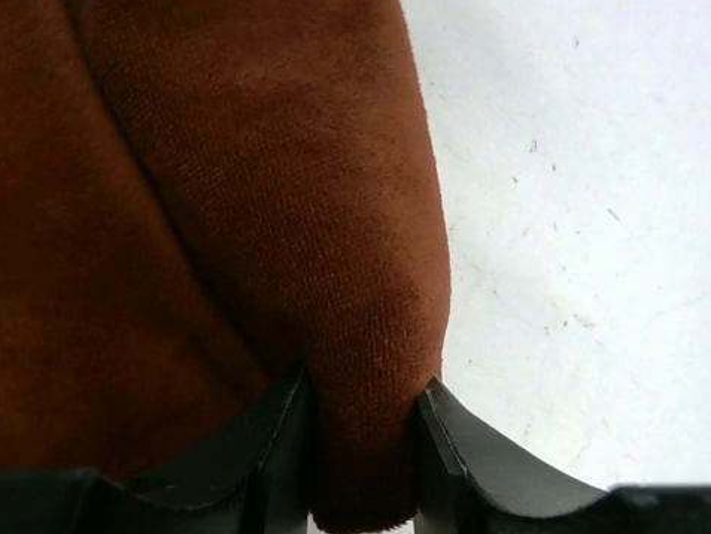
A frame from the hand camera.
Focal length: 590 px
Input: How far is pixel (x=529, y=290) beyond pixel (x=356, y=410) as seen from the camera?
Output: about 119 millimetres
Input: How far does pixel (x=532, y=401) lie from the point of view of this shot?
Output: about 236 millimetres
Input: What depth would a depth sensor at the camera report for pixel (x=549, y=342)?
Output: about 246 millimetres
